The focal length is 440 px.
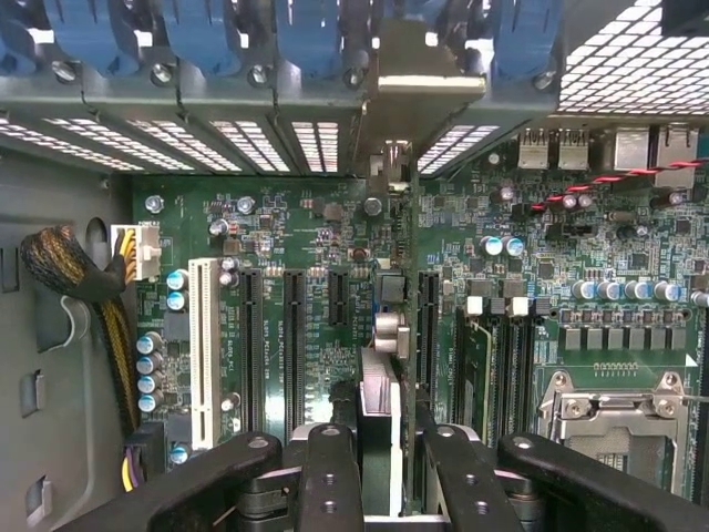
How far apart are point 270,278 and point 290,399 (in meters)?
0.06

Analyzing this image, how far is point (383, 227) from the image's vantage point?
204 millimetres

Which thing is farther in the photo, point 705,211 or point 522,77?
point 705,211

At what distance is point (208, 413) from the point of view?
0.639 feet

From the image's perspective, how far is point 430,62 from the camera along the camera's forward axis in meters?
0.08

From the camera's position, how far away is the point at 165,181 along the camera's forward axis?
0.20 m

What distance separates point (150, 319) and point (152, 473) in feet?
0.23

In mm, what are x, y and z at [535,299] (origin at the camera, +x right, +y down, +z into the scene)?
(80, 12, 192)

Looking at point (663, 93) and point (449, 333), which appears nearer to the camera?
point (663, 93)

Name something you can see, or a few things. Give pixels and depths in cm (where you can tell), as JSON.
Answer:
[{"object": "motherboard", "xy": [309, 238], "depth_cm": 20.3}, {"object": "gpu", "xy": [378, 367]}]

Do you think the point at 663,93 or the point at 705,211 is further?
the point at 705,211

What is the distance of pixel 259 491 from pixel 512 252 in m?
0.15

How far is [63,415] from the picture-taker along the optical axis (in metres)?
0.16

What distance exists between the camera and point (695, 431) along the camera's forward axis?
215 millimetres

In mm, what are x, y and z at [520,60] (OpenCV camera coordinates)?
(33, -41, 85)

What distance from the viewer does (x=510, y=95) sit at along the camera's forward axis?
0.310 feet

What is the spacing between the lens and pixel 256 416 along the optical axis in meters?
0.21

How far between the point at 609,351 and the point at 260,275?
0.17 meters
